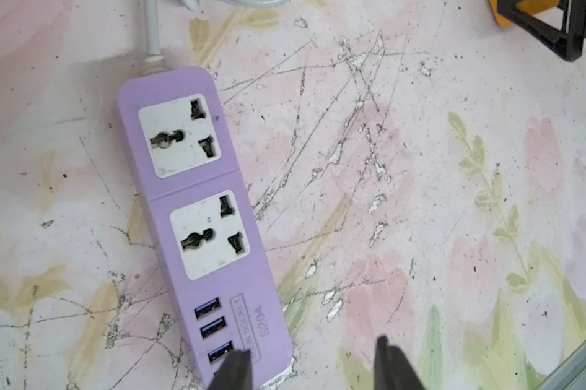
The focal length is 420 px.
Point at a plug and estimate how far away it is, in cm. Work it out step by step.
Position in the image: (192, 187)
Opposite edges: (155, 245), (254, 215)
Size in pixels = sqrt((254 - 155)^2 + (245 - 215)^2) = 103 px
True size ≈ 5.0 cm
Distance = focal length * true size / size in pixels = 420 * 5.0 / 103 = 20.4 cm
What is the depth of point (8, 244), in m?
0.20
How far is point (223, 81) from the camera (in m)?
0.26
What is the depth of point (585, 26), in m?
0.31
